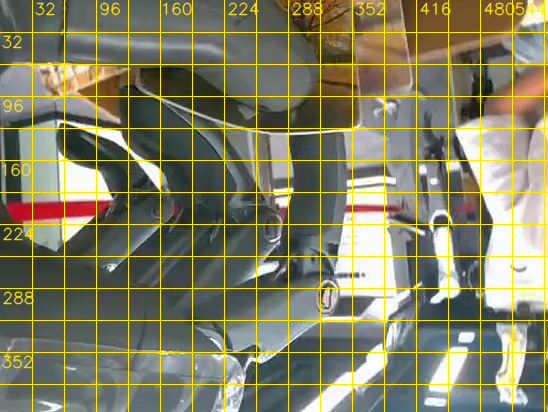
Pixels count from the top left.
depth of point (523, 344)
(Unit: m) 1.76 m
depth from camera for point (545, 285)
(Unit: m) 1.73 m
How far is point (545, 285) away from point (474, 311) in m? 4.40 m
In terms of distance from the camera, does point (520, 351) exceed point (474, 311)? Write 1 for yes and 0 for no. 0
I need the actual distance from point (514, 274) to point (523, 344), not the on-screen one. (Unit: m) 0.27 m
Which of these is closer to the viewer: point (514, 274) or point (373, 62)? point (373, 62)
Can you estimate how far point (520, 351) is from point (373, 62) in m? 1.92 m
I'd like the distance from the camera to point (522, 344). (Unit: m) 1.76 m
